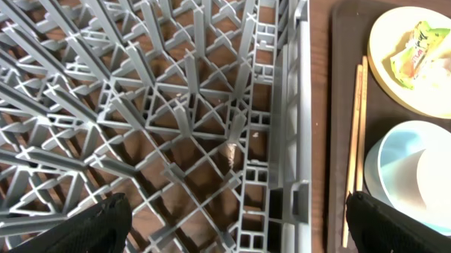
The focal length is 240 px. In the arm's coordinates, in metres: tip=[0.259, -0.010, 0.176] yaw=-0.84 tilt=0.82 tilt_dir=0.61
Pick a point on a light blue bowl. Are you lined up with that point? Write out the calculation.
Light blue bowl: pixel (417, 135)
Where the gripper would land if lowered vertically: (214, 208)
Gap right in the picture ≈ 0.243 m
Gap up in the picture ≈ 0.086 m
Picture right, in the arm's axes = (cos(yaw), sin(yaw)) = (cos(-0.84), sin(-0.84)) = (0.667, -0.745)
Picture up, in the arm's axes = (-sin(yaw), cos(yaw)) = (0.745, 0.667)
Move = gap right · picture right + gap up · picture up = 0.243 · (0.667, -0.745) + 0.086 · (0.745, 0.667) = (0.226, -0.124) m
New position = tip + move = (0.259, -0.010) + (0.226, -0.124) = (0.485, -0.134) m
Length of the move = √(0.226² + (-0.124)²) = 0.258 m
Lined up (within 0.02 m)? 0.258 ≥ 0.02, so no
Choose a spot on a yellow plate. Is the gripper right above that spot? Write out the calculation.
Yellow plate: pixel (445, 103)
Where the gripper would land if lowered vertically: (214, 208)
Gap right in the picture ≈ 0.326 m
Gap up in the picture ≈ 0.145 m
Picture right, in the arm's axes = (cos(yaw), sin(yaw)) = (cos(-0.84), sin(-0.84)) = (0.667, -0.745)
Picture up, in the arm's axes = (-sin(yaw), cos(yaw)) = (0.745, 0.667)
Move = gap right · picture right + gap up · picture up = 0.326 · (0.667, -0.745) + 0.145 · (0.745, 0.667) = (0.325, -0.146) m
New position = tip + move = (0.259, -0.010) + (0.325, -0.146) = (0.584, -0.156) m
Length of the move = √(0.325² + (-0.146)²) = 0.356 m
Lined up (within 0.02 m)? 0.356 ≥ 0.02, so no
